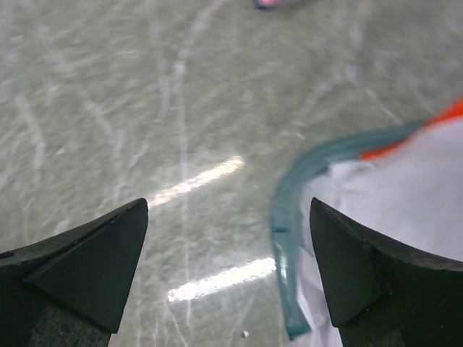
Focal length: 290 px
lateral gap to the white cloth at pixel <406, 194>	Right: 16 cm.
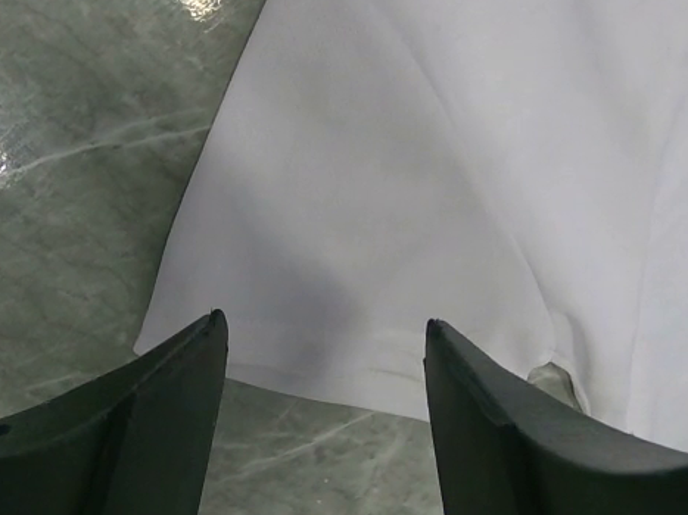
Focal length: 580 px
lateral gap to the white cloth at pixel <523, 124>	Right: 7 cm.
